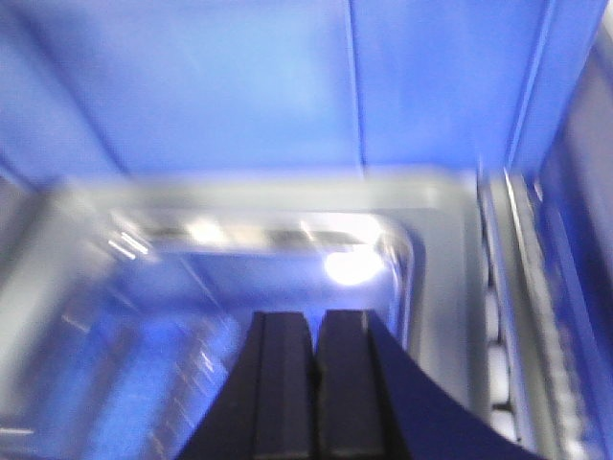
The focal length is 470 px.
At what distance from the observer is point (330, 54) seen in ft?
0.894

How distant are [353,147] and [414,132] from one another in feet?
0.136

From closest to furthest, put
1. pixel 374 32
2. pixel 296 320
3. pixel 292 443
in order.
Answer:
1. pixel 292 443
2. pixel 296 320
3. pixel 374 32

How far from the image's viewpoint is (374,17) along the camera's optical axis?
0.251 meters

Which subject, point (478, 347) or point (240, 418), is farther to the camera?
point (478, 347)

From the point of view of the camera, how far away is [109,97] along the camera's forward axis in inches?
12.39

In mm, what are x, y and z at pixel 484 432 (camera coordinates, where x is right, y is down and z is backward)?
(26, 32, -71)

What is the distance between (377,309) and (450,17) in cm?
17.8

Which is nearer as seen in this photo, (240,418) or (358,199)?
(240,418)

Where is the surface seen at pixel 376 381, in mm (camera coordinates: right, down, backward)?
(13, 31, -89)

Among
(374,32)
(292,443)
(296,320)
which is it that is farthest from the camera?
(374,32)

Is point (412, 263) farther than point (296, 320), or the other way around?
point (412, 263)

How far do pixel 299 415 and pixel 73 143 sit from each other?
0.330 metres

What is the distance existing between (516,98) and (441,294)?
0.127m

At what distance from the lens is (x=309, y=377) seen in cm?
9.2

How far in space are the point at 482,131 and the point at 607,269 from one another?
0.355ft

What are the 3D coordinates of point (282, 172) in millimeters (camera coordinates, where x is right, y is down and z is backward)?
(-18, -32, -351)

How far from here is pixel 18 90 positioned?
0.320 m

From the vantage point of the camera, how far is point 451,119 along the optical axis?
0.301 m

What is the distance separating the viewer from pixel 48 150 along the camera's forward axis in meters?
0.360

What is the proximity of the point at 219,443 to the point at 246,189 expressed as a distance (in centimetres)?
28.9

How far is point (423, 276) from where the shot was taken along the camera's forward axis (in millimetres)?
289

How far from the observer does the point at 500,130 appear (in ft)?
1.001
